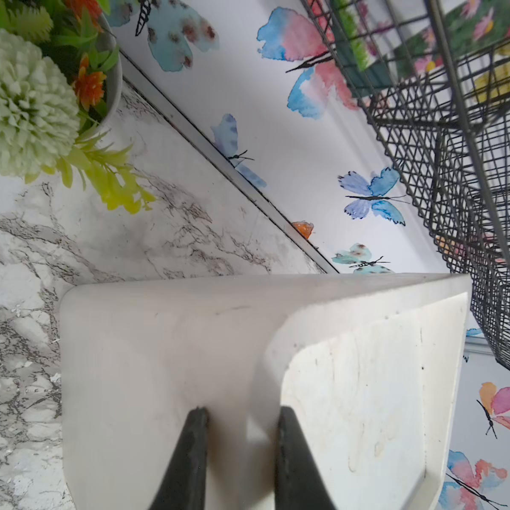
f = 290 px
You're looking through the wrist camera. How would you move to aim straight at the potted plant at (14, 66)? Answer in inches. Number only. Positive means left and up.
4.0, 4.1
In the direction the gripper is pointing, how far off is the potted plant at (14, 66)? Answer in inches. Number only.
3.7
